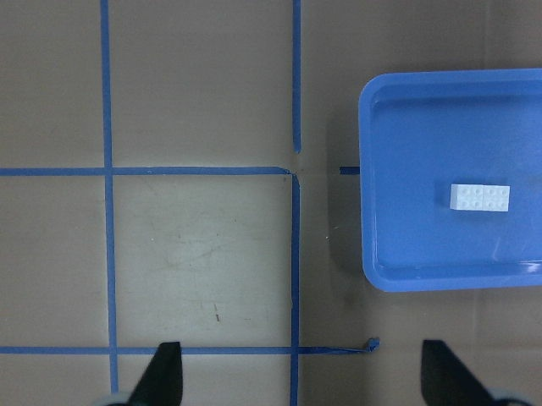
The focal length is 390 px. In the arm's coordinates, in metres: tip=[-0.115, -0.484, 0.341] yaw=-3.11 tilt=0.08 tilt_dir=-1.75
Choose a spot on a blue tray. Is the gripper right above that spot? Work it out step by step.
Blue tray: at (437, 130)
Going straight down, the gripper lands at: (280, 238)
Offset right in the image ≈ 0.203 m
Offset up in the image ≈ 0.134 m
Image right, in the arm's axes = (cos(yaw), sin(yaw)) = (cos(-3.11), sin(-3.11)) = (-1.000, -0.032)
Image up, in the arm's axes = (-sin(yaw), cos(yaw)) = (0.032, -1.000)
Move = offset right × image right + offset up × image up = 0.203 × (-1.000, -0.032) + 0.134 × (0.032, -1.000) = (-0.199, -0.140) m
New position = tip + move = (-0.115, -0.484) + (-0.199, -0.140) = (-0.314, -0.624) m
Length of the move = √((-0.199)² + (-0.140)²) = 0.243 m
Lined up (within 0.02 m)? 0.243 ≥ 0.02, so no
